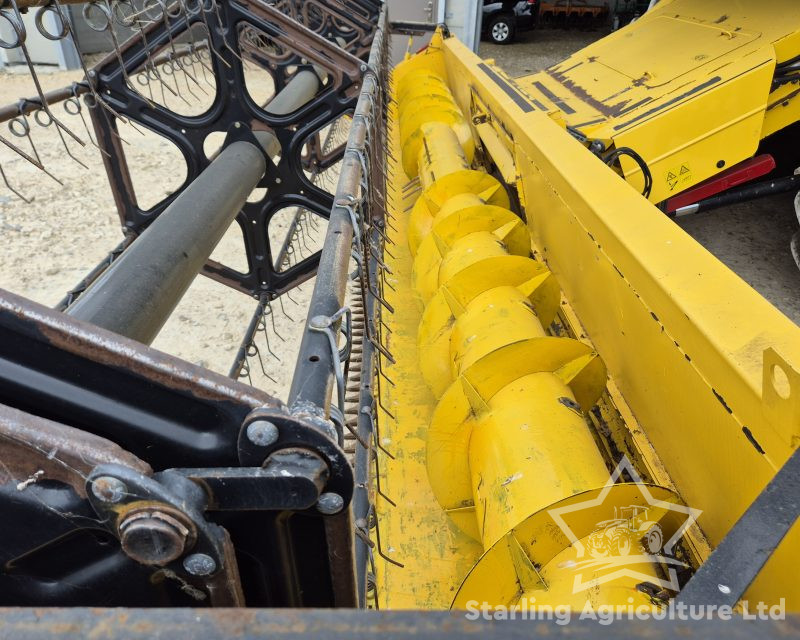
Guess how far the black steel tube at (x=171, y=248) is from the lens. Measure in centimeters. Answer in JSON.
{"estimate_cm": 246}
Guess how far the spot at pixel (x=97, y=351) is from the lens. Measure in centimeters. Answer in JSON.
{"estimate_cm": 126}
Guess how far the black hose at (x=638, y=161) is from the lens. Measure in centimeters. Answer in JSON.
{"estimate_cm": 306}
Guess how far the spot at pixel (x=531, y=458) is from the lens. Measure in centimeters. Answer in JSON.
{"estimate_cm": 174}
